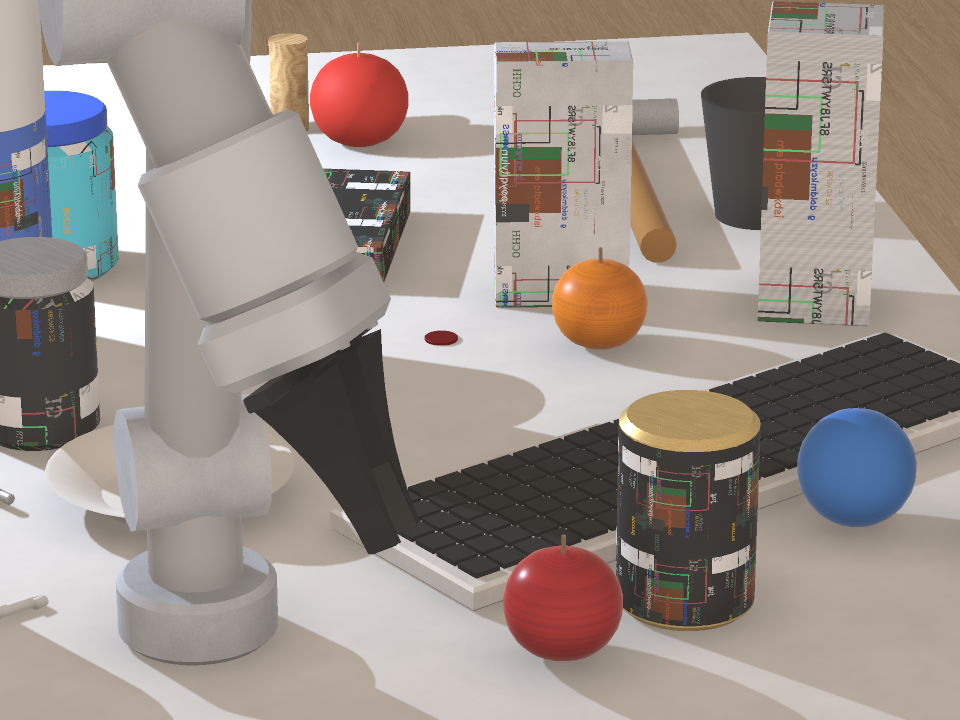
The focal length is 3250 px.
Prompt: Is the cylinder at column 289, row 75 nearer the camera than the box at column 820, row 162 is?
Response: no

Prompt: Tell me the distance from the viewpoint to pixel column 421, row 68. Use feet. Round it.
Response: The camera is 9 feet from pixel column 421, row 68.

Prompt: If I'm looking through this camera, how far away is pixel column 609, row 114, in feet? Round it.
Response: Roughly 7 feet.

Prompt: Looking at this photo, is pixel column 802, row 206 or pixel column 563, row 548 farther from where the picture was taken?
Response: Looks like pixel column 802, row 206.

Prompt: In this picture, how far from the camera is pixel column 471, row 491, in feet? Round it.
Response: That's 6 feet.

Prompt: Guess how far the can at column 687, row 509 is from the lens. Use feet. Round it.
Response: Its depth is about 6 feet.

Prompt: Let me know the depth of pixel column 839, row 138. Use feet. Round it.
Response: It's 7 feet away.

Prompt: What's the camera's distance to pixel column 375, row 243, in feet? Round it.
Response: Close to 7 feet.

